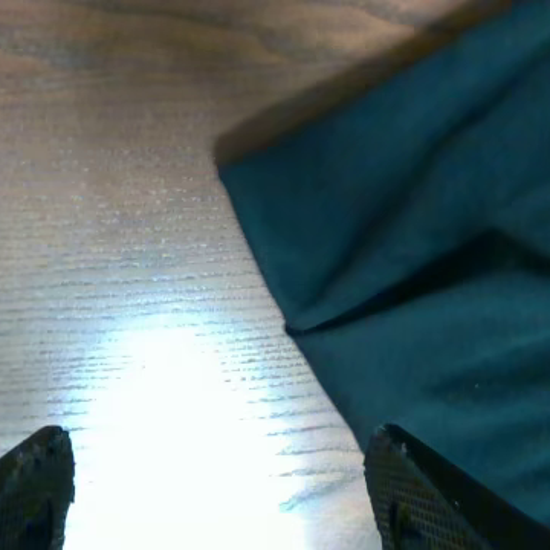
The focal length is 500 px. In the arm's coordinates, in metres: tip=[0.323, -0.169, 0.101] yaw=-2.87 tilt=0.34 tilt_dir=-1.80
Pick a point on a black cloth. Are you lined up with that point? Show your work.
Black cloth: pixel (474, 216)
Spot straight below the gripper: (174, 315)
Error right in the image: about 0.128 m
Error up in the image: about 0.042 m
Image right, in the arm's axes = (cos(yaw), sin(yaw)) = (cos(-2.87), sin(-2.87)) = (-0.963, -0.268)
Image up, in the arm's axes = (-sin(yaw), cos(yaw)) = (0.268, -0.963)
Move = error right * image right + error up * image up = 0.128 * (-0.963, -0.268) + 0.042 * (0.268, -0.963) = (-0.112, -0.075) m
New position = tip + move = (0.323, -0.169) + (-0.112, -0.075) = (0.211, -0.244) m
Length of the move = sqrt((-0.112)^2 + (-0.075)^2) = 0.135 m
Lined up (within 0.02 m)? 0.135 >= 0.02, so no
